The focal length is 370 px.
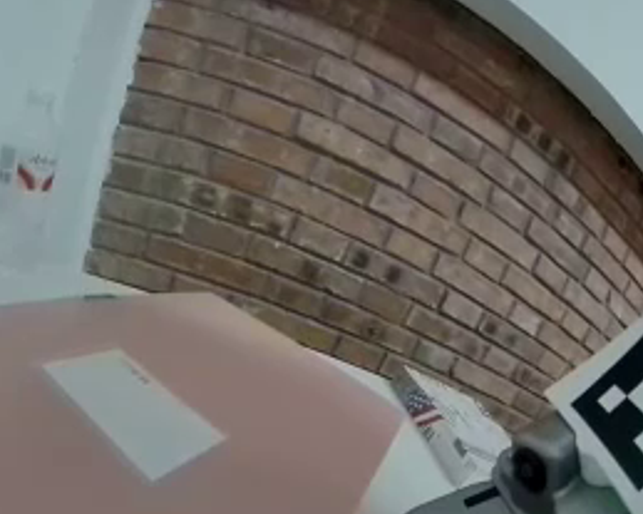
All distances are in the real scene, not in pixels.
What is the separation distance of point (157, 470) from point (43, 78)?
531mm

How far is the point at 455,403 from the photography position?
558 mm

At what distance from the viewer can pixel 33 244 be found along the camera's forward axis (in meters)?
0.386

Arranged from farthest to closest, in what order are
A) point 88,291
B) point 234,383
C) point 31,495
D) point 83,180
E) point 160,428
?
1. point 83,180
2. point 88,291
3. point 234,383
4. point 160,428
5. point 31,495

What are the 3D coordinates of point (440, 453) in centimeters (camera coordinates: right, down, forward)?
(15.5, 21.5, 42.5)

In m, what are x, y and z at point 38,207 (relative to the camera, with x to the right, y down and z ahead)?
(-0.313, -0.083, 0.372)

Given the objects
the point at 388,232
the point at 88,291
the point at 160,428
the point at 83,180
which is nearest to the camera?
the point at 160,428

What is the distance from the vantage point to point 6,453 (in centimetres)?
8.9

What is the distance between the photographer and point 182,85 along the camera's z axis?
65.7cm

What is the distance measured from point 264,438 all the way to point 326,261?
0.611 metres

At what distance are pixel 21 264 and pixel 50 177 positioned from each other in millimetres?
118

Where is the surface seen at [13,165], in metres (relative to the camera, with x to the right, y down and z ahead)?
(-0.314, -0.130, 0.339)

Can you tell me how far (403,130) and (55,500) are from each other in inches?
31.68

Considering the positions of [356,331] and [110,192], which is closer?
[110,192]

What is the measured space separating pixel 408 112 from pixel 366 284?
33.4 cm

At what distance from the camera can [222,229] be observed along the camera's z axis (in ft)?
2.337

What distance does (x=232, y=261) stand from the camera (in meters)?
0.726

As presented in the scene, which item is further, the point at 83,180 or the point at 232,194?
the point at 232,194

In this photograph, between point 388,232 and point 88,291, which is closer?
point 88,291

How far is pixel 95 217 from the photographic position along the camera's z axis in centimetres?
63.9

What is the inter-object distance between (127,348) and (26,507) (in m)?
0.123

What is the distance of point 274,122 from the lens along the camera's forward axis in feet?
2.339

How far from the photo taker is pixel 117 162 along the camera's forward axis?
0.640 m
